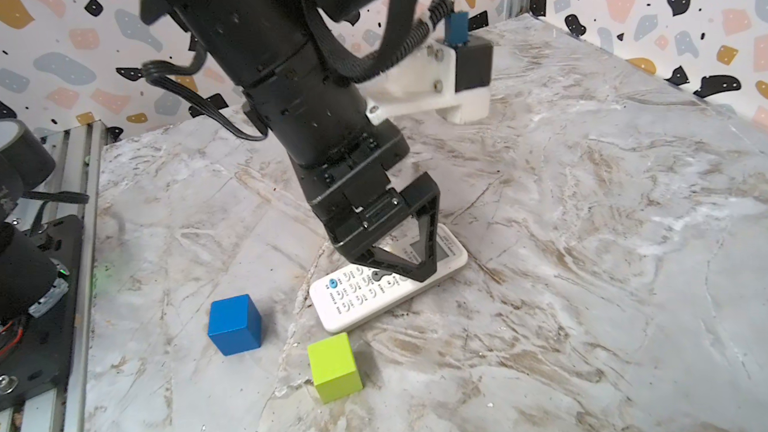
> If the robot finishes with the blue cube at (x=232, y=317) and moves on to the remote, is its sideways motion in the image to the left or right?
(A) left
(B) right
(B) right
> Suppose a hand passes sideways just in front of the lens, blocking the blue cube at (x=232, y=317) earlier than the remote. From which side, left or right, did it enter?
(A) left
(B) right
(A) left
